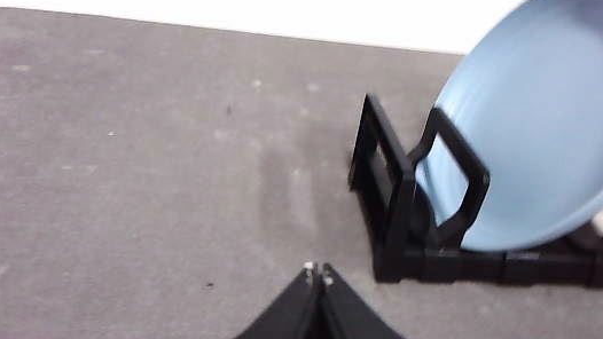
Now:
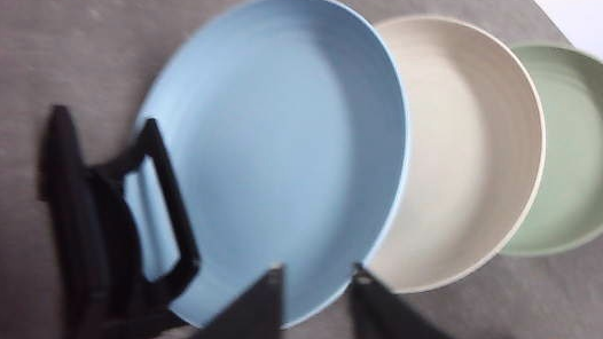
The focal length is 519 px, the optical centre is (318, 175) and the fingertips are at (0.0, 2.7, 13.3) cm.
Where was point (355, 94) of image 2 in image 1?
out of view
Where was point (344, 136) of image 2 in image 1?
out of view
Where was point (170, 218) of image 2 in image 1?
[457, 164]
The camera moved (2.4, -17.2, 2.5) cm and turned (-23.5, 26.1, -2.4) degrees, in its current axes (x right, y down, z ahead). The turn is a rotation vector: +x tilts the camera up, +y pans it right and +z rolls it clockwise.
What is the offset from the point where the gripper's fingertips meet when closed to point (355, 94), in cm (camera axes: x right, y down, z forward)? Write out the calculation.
Match in image 1: out of view, so can't triangulate
Estimated depth: about 29.3 cm
Right of the camera = (x - centre x) * depth / focal length = (355 - 318) * 29.3 / 519 = 2.1 cm
Down from the camera = (y - centre y) * depth / focal length = (94 - 175) * 29.3 / 519 = -4.6 cm
Offset = (right, down, depth) - fingertips = (2.1, -4.6, 29.3) - (0.0, 2.7, 13.3) = (2.1, -7.3, 16.0) cm
Between the fingers? no
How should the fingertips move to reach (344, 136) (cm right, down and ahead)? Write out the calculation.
Match in image 1: out of view, so can't triangulate
Estimated depth: about 29.5 cm
Right of the camera = (x - centre x) * depth / focal length = (344 - 318) * 29.5 / 519 = 1.5 cm
Down from the camera = (y - centre y) * depth / focal length = (136 - 175) * 29.5 / 519 = -2.2 cm
Offset = (right, down, depth) - fingertips = (1.5, -2.2, 29.5) - (0.0, 2.7, 13.3) = (1.5, -4.9, 16.2) cm
Between the fingers? no
